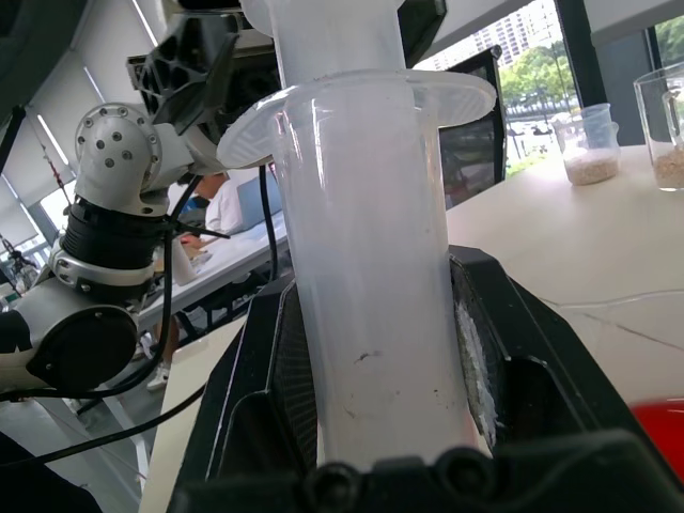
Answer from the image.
> Using depth, how far is pixel (x=390, y=155) from pixel (x=70, y=299) in millimetres?
268mm
> How do pixel (x=141, y=197) and pixel (x=633, y=191) compare, which is closer to the camera?
pixel (x=141, y=197)
> Farther one, pixel (x=416, y=117) or pixel (x=70, y=299)?
pixel (x=70, y=299)
> Quick one: pixel (x=599, y=174) or pixel (x=350, y=60), which is farther out from the camera?
pixel (x=599, y=174)
> Depth of pixel (x=390, y=155) from the viewer in millimetres?
78mm
